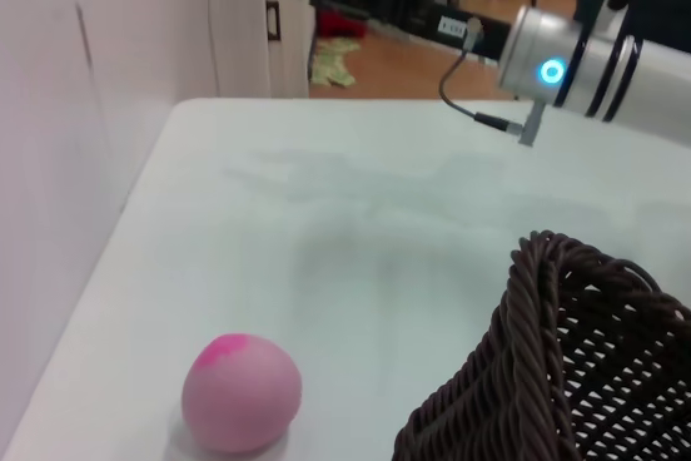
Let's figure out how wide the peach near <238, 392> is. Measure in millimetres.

Roughly 64 mm.

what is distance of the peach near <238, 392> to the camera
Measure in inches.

Depth: 15.6 in.

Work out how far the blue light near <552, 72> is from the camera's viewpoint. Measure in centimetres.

That's 47.7 cm.

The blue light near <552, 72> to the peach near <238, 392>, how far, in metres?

Best guess: 0.275 m.

